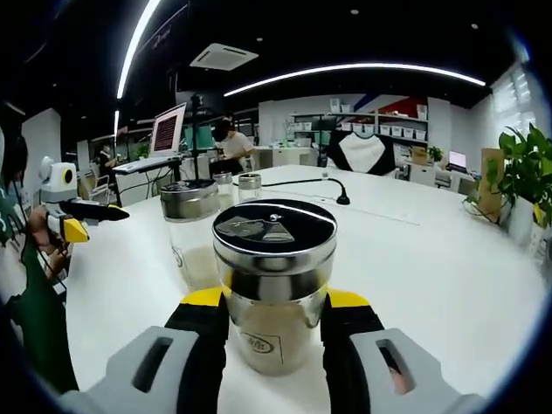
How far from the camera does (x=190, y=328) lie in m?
0.06

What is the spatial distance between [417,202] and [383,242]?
346mm

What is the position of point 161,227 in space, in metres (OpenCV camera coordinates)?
(-0.243, 0.044, 0.335)

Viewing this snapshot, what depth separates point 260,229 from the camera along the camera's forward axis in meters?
0.07

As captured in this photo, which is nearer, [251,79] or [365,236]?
[365,236]

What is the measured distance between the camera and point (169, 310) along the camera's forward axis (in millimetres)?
149

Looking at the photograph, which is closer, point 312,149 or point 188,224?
point 188,224

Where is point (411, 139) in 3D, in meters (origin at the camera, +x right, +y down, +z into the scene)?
(3.242, -1.615, 3.312)

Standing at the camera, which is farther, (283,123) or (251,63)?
(283,123)

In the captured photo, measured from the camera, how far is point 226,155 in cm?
231.1

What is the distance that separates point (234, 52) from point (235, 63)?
0.45 metres

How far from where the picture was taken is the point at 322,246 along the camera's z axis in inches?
2.42

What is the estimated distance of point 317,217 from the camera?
3.10 inches

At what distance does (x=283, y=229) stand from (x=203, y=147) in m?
1.92

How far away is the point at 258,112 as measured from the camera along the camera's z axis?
18.972 feet

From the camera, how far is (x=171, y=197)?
0.423 feet

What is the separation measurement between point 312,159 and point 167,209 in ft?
13.25

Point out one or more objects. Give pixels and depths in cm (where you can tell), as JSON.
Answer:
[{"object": "monitor", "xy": [166, 132], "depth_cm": 71.1}, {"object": "glass seasoning bottle", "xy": [275, 259]}, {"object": "white table", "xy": [417, 259], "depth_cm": 21.6}]
